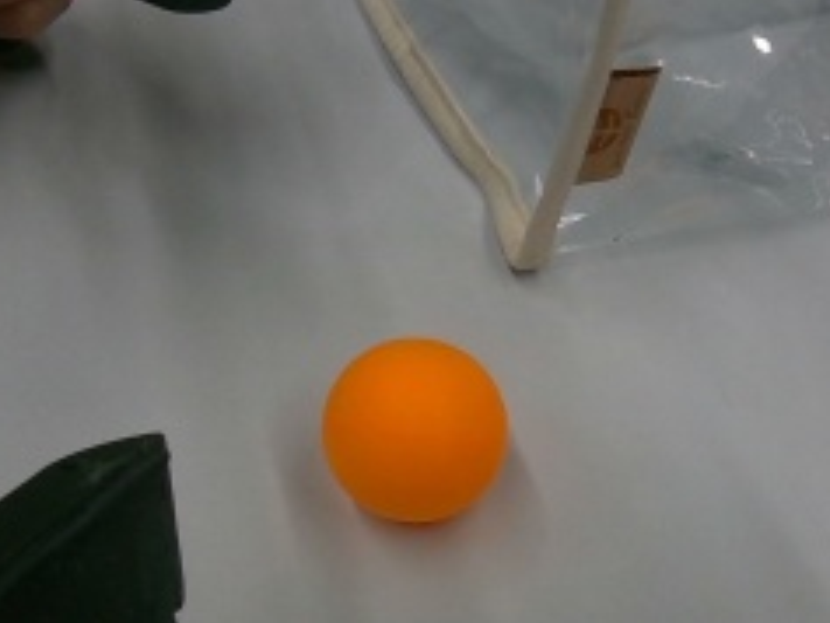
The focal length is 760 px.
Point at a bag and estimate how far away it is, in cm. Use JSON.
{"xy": [639, 117], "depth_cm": 19.2}
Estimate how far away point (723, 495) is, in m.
0.188
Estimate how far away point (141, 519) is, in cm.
7.8
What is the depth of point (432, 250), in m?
0.223
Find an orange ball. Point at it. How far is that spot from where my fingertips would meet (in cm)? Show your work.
Where the fingertips would meet: pixel (541, 473), depth: about 11.2 cm
Orange ball: pixel (415, 411), depth: about 15.1 cm
Forward = object depth - fingertip depth = 15.1 - 11.2 = 3.9 cm
Right of the fingertips: about -2.2 cm
Down from the fingertips: about -0.9 cm
Straight-line distance = sqrt(forward^2 + right^2 + down^2) = sqrt(3.9^2 + (-2.2)^2 + (-0.9)^2) = 4.6 cm
